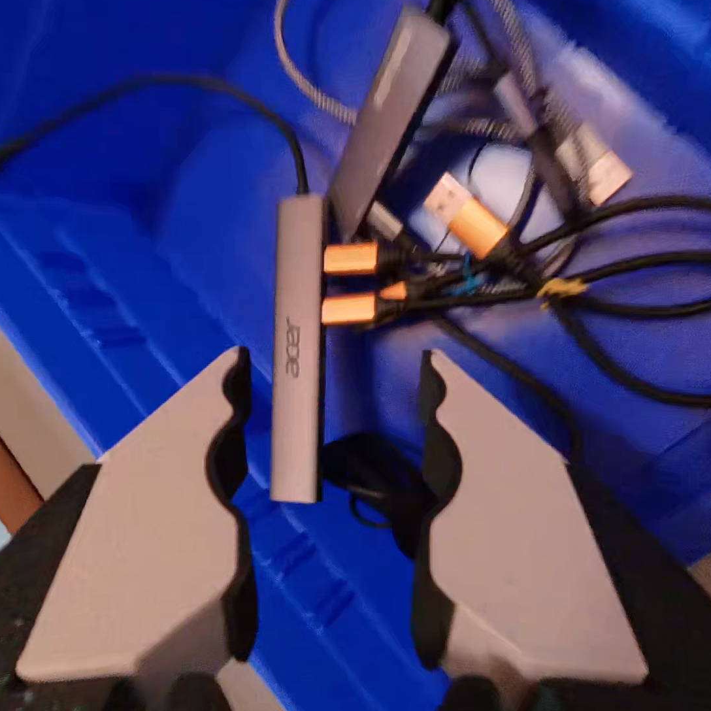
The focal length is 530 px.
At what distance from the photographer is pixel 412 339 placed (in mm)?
234

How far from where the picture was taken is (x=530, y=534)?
0.08m

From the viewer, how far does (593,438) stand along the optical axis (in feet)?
0.68

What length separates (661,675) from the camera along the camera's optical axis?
0.196ft

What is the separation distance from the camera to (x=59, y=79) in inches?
8.84

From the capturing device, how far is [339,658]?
0.17m

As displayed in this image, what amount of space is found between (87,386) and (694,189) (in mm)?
225

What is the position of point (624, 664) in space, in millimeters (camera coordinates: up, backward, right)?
(-37, -61, 32)

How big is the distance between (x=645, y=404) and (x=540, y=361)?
0.04 m

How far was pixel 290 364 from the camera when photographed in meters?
0.21

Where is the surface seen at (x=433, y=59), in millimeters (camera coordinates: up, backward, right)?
(91, -177, 24)

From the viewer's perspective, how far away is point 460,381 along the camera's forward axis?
0.387 feet

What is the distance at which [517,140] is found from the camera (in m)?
0.20

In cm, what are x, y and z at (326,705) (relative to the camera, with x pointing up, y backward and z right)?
(-11.4, -15.9, -1.0)
